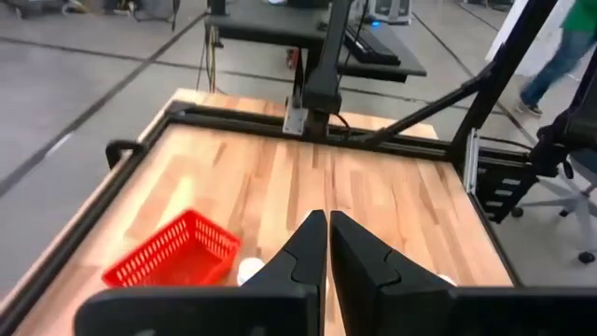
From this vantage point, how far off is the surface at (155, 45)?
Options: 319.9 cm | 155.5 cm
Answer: 319.9 cm
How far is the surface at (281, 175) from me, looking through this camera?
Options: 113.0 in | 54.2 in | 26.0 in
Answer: 26.0 in
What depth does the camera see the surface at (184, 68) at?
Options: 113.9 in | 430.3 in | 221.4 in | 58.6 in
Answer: 113.9 in
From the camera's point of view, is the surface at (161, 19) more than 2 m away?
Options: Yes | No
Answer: Yes
